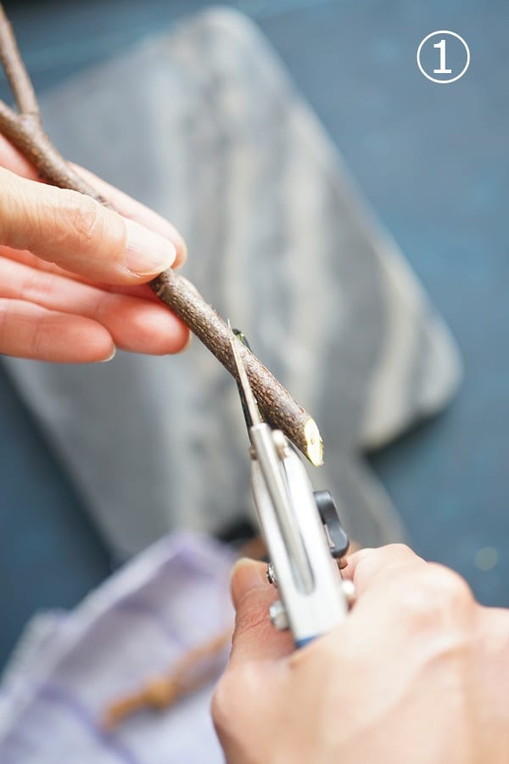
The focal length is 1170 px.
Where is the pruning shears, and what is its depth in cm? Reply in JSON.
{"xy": [293, 528], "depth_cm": 36.6}
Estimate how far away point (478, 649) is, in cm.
37.7
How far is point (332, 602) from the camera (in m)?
0.36
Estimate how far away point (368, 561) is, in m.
0.40
